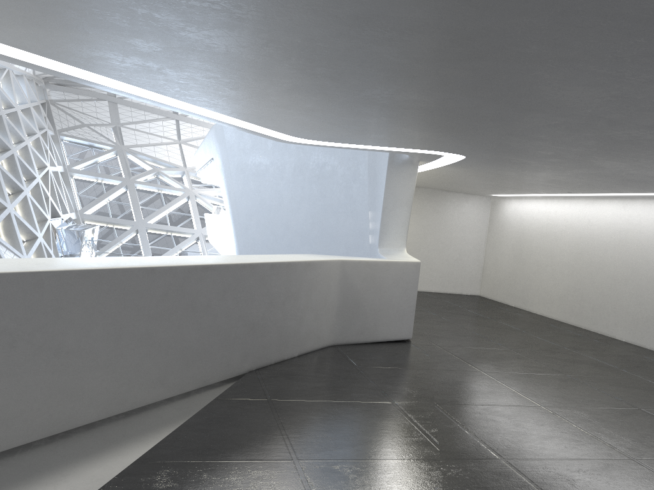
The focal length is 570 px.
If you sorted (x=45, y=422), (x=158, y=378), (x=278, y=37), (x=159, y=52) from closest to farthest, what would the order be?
1. (x=278, y=37)
2. (x=159, y=52)
3. (x=45, y=422)
4. (x=158, y=378)

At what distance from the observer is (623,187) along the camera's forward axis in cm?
1299

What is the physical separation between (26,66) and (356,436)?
5551 millimetres

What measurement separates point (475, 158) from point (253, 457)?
7383 mm

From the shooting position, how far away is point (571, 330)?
52.4ft

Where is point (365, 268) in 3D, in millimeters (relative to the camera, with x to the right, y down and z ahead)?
(762, 472, 11167)

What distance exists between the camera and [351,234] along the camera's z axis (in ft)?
55.6

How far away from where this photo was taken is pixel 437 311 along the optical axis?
16.8 m

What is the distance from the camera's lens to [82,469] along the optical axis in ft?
17.2

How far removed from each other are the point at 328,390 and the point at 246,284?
1931 millimetres

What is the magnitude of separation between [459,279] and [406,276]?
1049 cm

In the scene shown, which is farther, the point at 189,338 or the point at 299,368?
the point at 299,368

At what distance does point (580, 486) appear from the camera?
229 inches

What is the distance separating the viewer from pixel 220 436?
6.07 m

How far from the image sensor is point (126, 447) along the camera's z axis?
5790 millimetres

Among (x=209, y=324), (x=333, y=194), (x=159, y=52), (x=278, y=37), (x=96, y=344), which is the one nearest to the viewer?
(x=278, y=37)

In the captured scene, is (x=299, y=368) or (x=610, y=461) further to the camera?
(x=299, y=368)

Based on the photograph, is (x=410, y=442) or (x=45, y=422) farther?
(x=410, y=442)

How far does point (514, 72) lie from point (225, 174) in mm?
18772

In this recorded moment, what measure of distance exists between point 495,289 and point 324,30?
18.2 metres

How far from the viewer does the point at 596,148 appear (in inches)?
327

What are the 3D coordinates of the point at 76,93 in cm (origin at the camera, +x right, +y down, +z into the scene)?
(-2203, -1333, 4977)

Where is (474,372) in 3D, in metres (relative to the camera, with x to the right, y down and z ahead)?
(2.60, 2.26, 9.98)
